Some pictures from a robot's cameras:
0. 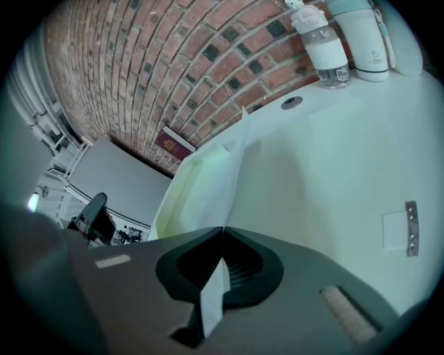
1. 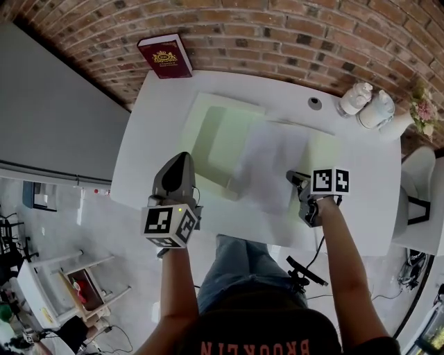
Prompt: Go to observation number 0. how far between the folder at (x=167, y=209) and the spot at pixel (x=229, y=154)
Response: They're about 312 mm apart.

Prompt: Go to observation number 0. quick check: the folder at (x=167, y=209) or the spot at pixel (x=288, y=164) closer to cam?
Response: It's the spot at pixel (x=288, y=164).

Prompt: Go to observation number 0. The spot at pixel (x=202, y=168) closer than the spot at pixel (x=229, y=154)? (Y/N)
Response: N

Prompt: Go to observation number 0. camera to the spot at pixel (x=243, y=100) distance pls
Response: Close to 307 mm.

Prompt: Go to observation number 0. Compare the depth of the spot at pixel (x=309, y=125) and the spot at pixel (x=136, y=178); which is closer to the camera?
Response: The spot at pixel (x=309, y=125) is the nearer one.

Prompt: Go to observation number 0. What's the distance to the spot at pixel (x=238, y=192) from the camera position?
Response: I'd estimate 194 mm.

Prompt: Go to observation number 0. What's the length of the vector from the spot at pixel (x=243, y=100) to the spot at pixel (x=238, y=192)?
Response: They're about 307 mm apart.

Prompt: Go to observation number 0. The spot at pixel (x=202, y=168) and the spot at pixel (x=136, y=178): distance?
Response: 757 mm

